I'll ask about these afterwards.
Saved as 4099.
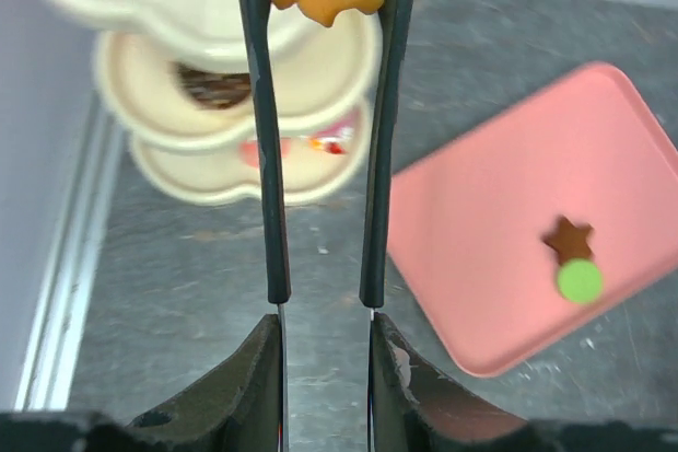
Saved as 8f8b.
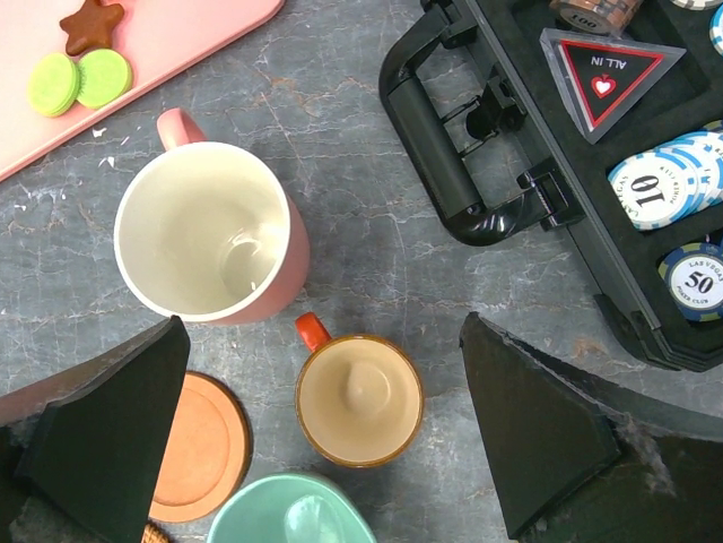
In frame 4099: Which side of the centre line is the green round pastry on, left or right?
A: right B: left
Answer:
A
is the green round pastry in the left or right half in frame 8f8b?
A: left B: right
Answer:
A
